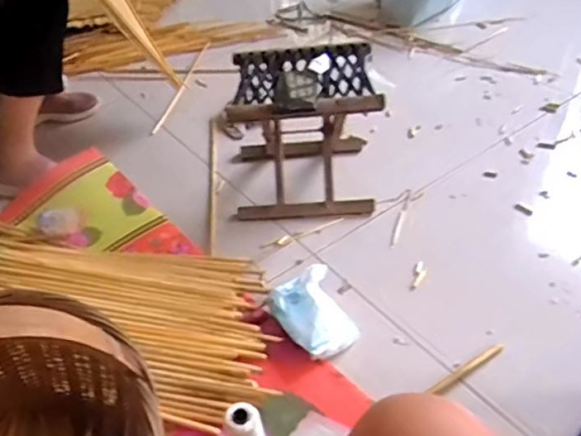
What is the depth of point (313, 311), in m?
0.923
